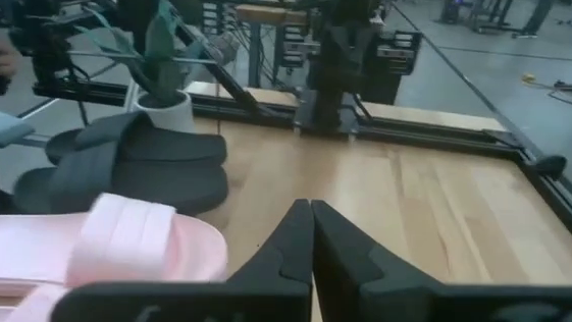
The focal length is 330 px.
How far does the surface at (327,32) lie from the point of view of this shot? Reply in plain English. Approximately 16.9 inches.
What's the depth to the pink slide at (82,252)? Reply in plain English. It's 10.0 inches away.
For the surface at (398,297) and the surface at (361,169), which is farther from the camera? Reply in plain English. That's the surface at (361,169).
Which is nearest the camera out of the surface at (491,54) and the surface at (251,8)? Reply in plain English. It looks like the surface at (251,8) is nearer.
